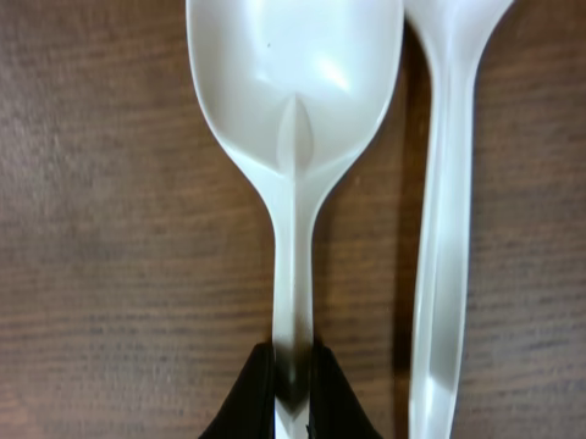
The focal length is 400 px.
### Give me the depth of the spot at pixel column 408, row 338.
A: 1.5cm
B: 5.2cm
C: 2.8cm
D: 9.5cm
D

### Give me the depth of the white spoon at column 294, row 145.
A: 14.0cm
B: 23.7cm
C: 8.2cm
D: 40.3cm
C

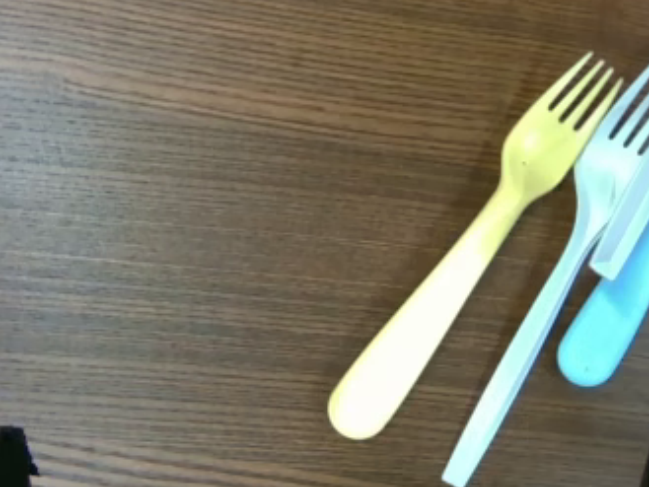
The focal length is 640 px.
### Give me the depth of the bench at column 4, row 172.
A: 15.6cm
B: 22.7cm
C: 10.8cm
B

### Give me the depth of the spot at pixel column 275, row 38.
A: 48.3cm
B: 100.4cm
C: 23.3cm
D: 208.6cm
C

